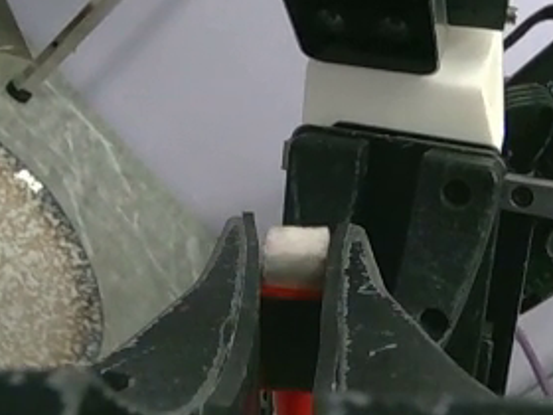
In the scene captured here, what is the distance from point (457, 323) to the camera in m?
0.19

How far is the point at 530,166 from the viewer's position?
0.26 metres

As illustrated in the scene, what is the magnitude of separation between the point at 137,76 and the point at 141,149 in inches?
3.19

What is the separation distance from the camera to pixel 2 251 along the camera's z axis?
546 millimetres

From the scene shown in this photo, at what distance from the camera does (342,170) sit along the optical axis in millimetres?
206

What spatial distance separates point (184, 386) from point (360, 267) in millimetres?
47

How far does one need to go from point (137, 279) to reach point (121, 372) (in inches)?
23.66

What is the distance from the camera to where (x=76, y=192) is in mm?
685

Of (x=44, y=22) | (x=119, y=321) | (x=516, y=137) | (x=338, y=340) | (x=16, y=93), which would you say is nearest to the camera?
(x=338, y=340)

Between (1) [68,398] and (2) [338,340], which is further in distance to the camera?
(2) [338,340]

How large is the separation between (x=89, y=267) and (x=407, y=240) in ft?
1.41

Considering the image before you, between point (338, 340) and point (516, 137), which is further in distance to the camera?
point (516, 137)

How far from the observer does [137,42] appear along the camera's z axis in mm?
830

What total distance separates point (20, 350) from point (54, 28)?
0.45 meters

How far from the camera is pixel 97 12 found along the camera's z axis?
675mm

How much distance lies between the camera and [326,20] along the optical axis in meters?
0.21

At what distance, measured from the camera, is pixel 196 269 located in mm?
759

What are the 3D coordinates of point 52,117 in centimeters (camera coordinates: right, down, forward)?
(-20.8, -8.4, 73.3)

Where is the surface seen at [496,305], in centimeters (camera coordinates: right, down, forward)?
(6.4, 2.8, 22.1)

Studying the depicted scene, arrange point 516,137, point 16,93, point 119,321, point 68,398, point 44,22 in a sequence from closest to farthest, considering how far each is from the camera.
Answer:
1. point 68,398
2. point 516,137
3. point 119,321
4. point 16,93
5. point 44,22

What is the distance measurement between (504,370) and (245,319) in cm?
14.6

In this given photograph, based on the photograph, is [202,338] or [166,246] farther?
[166,246]

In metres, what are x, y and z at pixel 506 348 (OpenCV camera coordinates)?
(0.066, 0.041, 0.221)
